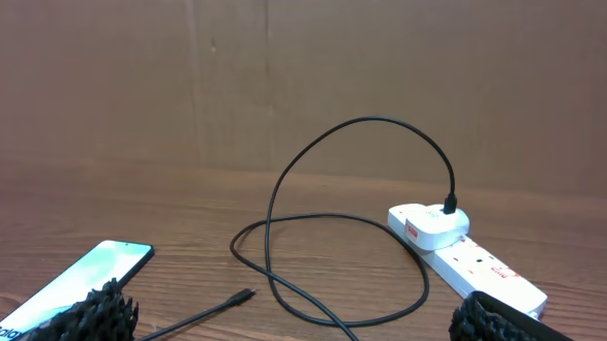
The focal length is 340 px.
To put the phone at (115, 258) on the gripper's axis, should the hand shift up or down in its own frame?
Down.
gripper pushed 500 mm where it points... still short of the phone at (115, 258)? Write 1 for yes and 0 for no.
0
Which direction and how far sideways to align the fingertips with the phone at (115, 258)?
221 mm left.
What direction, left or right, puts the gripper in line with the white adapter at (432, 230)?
Right.
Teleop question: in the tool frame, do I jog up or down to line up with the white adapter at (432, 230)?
Down.
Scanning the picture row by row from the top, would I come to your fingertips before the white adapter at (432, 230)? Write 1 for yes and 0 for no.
0.
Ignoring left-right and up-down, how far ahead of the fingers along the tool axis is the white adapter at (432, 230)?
~244 mm.
